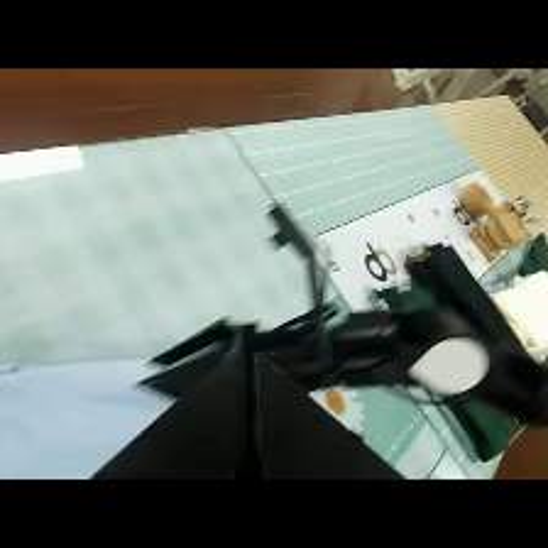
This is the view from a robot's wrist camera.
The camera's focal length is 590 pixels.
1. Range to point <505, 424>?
approx. 108 cm
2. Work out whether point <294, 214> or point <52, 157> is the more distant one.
point <294, 214>
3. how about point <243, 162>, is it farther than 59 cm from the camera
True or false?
true
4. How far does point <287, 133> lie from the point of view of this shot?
approx. 117 cm
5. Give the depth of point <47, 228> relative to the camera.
approx. 70 cm
